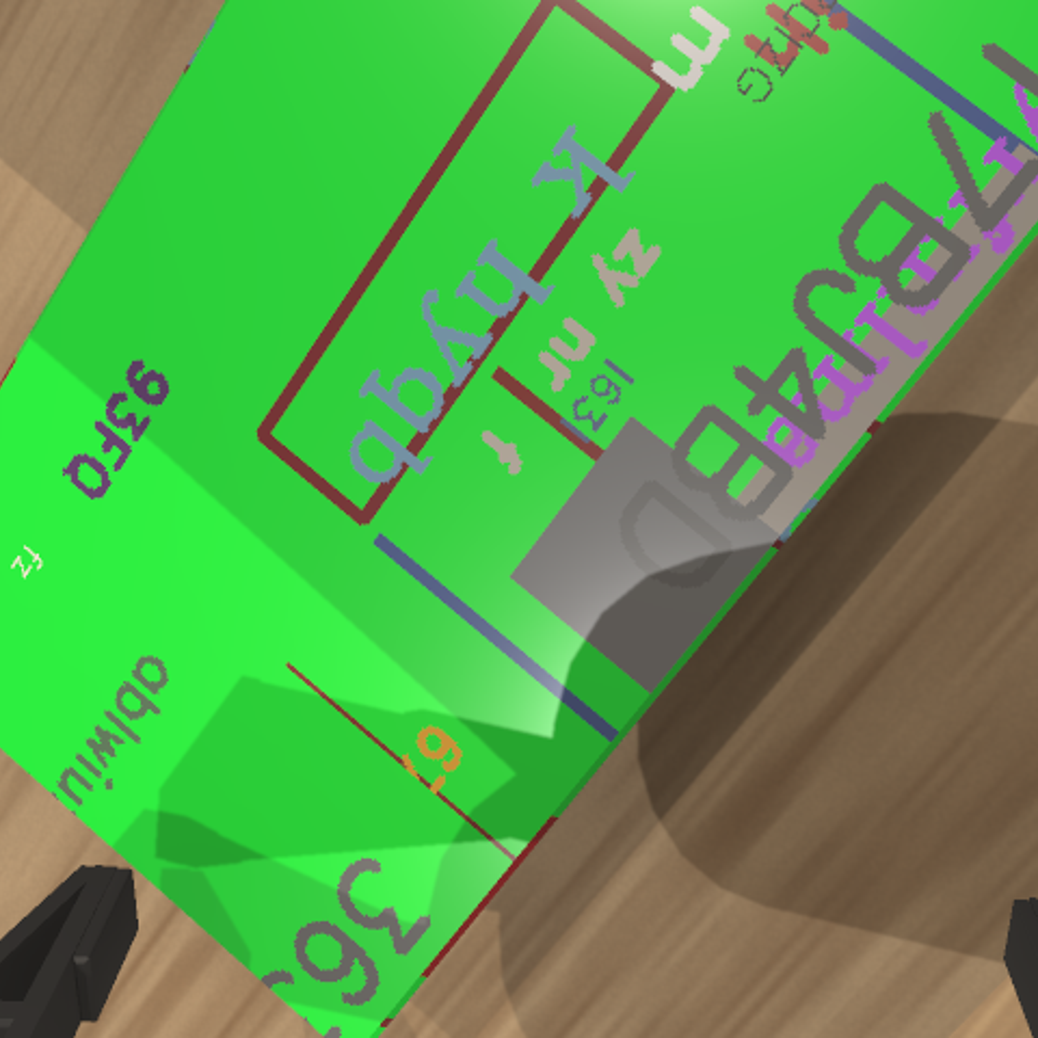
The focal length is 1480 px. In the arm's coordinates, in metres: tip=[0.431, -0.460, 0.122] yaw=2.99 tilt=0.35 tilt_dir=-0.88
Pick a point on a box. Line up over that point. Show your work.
Box: pixel (463, 418)
Going straight down, the gripper lands at: (623, 833)
Offset right in the picture ≈ -0.013 m
Offset up in the picture ≈ 0.056 m
Picture right, in the arm's axes = (cos(yaw), sin(yaw)) = (cos(2.99), sin(2.99)) = (-0.989, 0.151)
Picture up, in the arm's axes = (-sin(yaw), cos(yaw)) = (-0.151, -0.989)
Move = offset right × picture right + offset up × picture up = -0.013 × (-0.989, 0.151) + 0.056 × (-0.151, -0.989) = (0.004, -0.057) m
Goal = tip + move = (0.431, -0.460) + (0.004, -0.057) = (0.435, -0.517) m
Length of the move = √(0.004² + (-0.057)²) = 0.057 m
Already lined up (within 0.02 m)? 0.057 ≥ 0.02, so no
